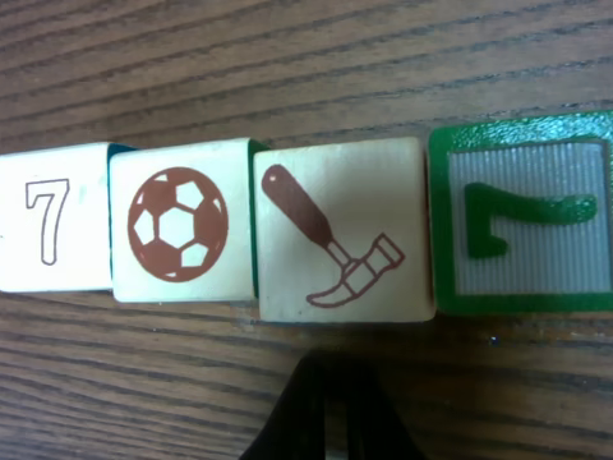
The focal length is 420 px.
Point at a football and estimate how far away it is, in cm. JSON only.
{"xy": [180, 221], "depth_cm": 7.7}
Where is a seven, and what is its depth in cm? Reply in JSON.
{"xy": [50, 217], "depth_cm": 8.4}
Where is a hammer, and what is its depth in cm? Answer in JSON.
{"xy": [342, 230], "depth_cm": 6.9}
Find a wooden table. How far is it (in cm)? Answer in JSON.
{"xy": [328, 58], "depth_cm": 10.1}
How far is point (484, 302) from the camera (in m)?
0.065
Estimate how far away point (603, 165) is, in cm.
6.0
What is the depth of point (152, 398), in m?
0.111
